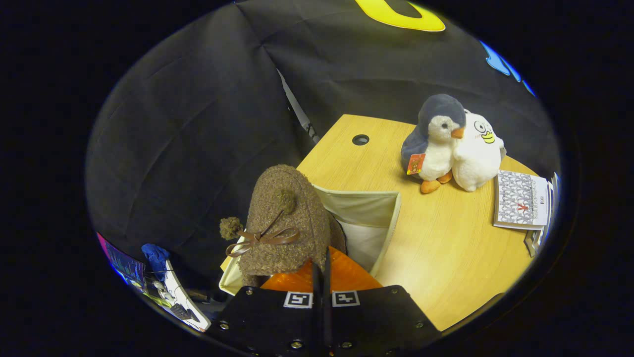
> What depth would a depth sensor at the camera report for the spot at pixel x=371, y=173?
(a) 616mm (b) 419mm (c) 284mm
b
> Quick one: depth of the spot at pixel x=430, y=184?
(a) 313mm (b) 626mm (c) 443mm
a
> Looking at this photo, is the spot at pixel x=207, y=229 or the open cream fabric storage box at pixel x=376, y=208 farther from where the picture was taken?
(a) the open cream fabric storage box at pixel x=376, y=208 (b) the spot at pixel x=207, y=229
b
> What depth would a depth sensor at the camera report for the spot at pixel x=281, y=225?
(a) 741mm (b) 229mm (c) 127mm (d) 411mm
c
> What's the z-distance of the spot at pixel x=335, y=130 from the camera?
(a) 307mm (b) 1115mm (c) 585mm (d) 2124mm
c
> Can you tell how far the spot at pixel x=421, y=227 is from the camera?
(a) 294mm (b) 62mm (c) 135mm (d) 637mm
a
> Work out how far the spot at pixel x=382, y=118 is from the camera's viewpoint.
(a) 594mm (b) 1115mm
a
